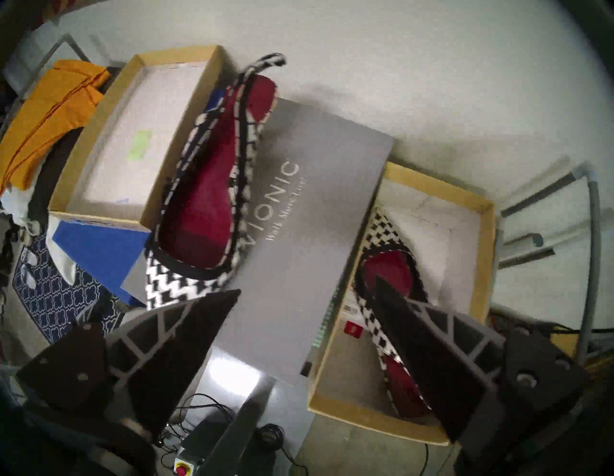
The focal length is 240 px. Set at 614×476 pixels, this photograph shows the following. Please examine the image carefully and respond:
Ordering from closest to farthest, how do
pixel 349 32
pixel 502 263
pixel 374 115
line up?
pixel 349 32
pixel 374 115
pixel 502 263

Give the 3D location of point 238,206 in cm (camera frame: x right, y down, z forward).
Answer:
(-5.1, -2.1, 18.0)

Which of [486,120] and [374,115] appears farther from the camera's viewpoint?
[374,115]

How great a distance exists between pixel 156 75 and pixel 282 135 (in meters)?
0.271

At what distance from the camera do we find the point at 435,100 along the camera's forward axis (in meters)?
0.260

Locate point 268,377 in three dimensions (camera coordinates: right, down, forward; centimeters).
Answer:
(-16.4, 67.1, 102.7)

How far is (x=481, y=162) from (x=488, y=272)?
0.175 meters

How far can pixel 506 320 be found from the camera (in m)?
1.087

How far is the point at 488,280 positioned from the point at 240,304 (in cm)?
25.8

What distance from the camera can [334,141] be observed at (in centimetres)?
24.4

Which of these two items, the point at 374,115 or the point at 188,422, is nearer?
the point at 374,115

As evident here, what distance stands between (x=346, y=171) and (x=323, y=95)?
0.168 meters

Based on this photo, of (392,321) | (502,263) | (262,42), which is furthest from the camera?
(502,263)

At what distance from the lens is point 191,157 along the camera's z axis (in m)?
0.189

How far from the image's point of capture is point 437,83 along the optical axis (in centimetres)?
23.8

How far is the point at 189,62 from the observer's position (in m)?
0.317

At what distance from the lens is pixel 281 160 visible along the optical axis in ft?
0.776

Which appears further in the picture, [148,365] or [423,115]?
[423,115]

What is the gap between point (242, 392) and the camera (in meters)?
1.004

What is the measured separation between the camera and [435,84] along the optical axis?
241mm

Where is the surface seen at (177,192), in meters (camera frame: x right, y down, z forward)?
(-0.110, -0.036, 0.196)

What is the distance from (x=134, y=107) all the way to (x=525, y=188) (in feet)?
1.987

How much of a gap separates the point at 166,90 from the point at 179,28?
0.325ft
